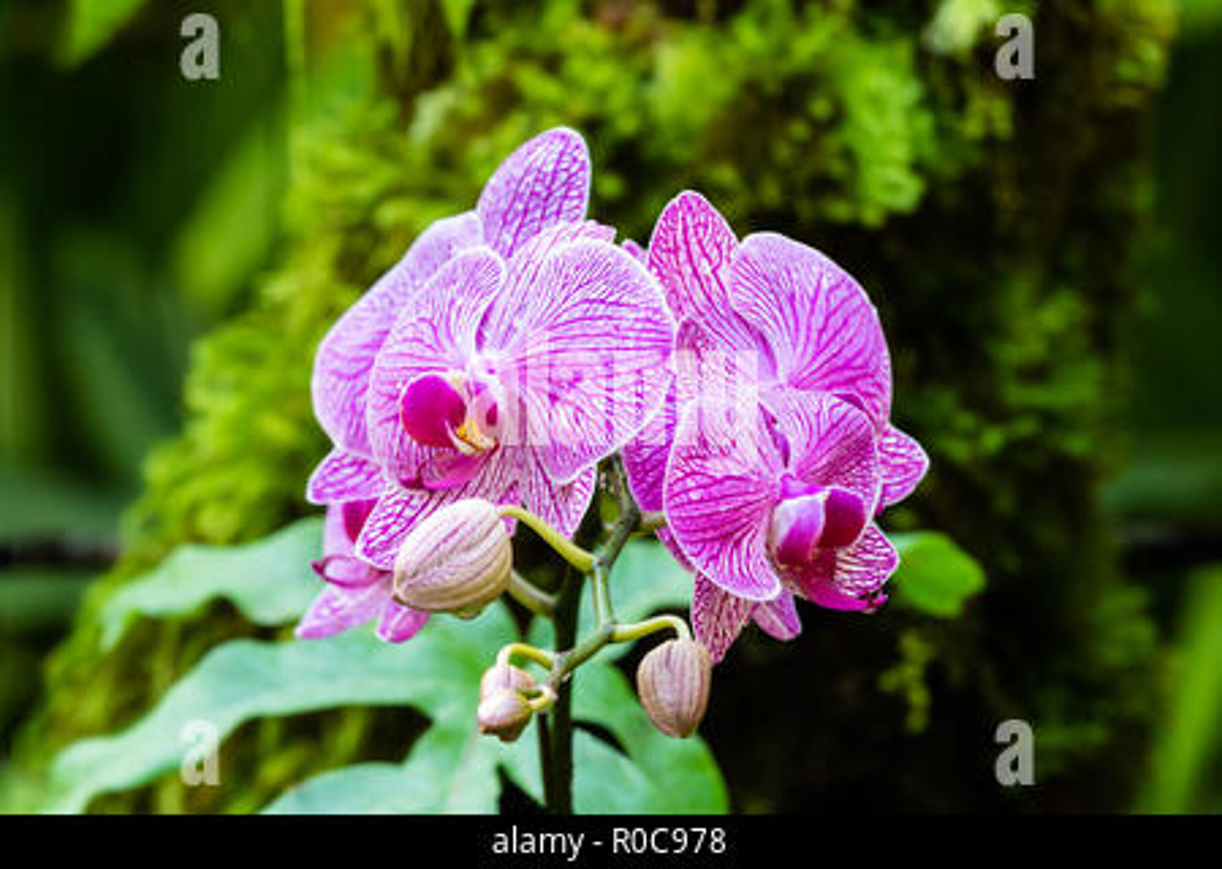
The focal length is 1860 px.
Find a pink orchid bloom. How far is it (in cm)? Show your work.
Pixel: (767, 362)
Edge pixels: (756, 237), (778, 634)
Size in pixels = √((778 - 756)² + (634 - 237)²) = 398 px
Real size ≈ 7.2 cm
Distance = focal length × real size / size in pixels = 1860 × 7.2 / 398 = 33.6 cm
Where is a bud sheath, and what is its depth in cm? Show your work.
Pixel: (454, 560)
Edge pixels: (400, 601), (503, 522)
Size in pixels = √((503 - 400)² + (601 - 522)²) = 130 px
Real size ≈ 2.2 cm
Distance = focal length × real size / size in pixels = 1860 × 2.2 / 130 = 31.5 cm
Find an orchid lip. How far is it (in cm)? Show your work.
Pixel: (452, 411)
Edge pixels: (400, 400), (498, 424)
Size in pixels = √((498 - 400)² + (424 - 400)²) = 101 px
Real size ≈ 1.8 cm
Distance = focal length × real size / size in pixels = 1860 × 1.8 / 101 = 33.1 cm
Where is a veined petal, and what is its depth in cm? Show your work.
Pixel: (373, 329)
Edge pixels: (321, 424), (468, 213)
Size in pixels = √((468 - 321)² + (424 - 213)²) = 257 px
Real size ≈ 5.0 cm
Distance = focal length × real size / size in pixels = 1860 × 5.0 / 257 = 36.2 cm
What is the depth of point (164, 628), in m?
0.533
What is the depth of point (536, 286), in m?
0.336
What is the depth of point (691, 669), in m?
0.321
